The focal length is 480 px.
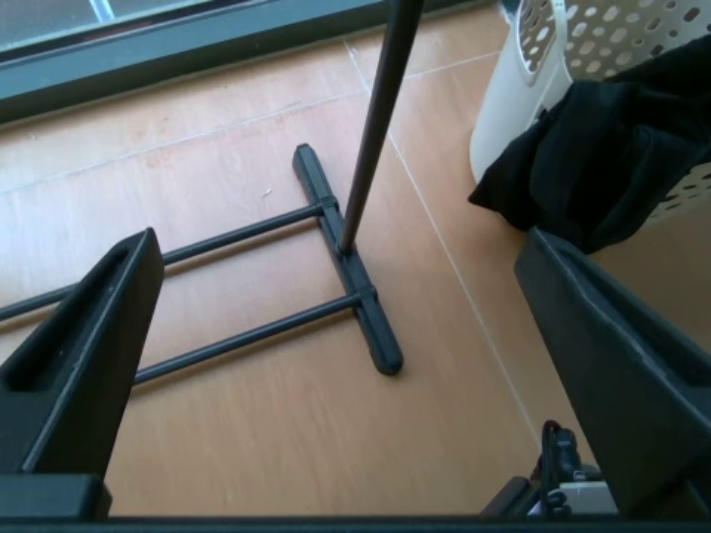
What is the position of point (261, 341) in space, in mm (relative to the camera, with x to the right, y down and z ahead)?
(-142, 110, 711)

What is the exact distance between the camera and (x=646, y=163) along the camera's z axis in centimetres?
51.7

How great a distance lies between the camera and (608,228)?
1.853 feet

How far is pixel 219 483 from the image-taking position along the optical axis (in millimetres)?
642

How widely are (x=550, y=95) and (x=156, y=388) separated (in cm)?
63.1

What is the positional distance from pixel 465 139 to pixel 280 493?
0.653m

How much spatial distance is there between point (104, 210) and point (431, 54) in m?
0.667

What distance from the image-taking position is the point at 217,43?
2.737 feet

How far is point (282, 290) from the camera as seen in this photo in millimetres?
743

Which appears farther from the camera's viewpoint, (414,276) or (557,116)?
(414,276)

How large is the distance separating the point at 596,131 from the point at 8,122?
876 millimetres

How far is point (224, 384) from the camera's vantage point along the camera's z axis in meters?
0.687

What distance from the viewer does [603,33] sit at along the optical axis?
748mm

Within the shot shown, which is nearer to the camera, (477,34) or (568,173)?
(568,173)

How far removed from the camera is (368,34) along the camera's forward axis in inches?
35.87

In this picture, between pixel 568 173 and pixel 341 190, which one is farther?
pixel 341 190

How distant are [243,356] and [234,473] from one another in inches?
6.34

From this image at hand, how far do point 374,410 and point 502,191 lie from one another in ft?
1.148

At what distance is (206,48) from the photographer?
0.836 metres

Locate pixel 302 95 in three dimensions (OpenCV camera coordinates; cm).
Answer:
(-9.7, -30.6, 85.5)

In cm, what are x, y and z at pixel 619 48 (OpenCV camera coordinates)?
(39.5, -33.0, 76.9)
